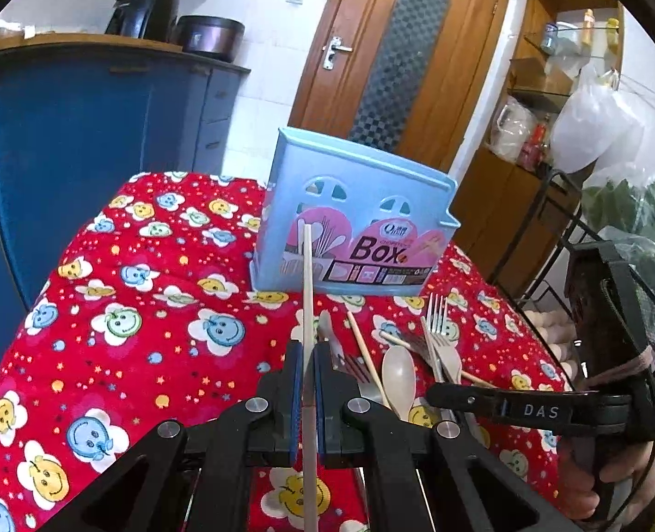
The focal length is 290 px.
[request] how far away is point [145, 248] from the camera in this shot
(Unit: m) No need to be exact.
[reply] Estimated at 0.24 metres.
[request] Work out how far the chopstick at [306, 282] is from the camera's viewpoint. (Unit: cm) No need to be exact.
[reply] 16 centimetres.
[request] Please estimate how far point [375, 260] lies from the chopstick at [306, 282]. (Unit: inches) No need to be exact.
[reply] My estimate is 4 inches.
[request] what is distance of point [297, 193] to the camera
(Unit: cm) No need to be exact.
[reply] Looks like 20 centimetres.
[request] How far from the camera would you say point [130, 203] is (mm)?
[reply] 304 millimetres or so.
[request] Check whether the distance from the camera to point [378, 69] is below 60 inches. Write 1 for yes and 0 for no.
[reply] 1
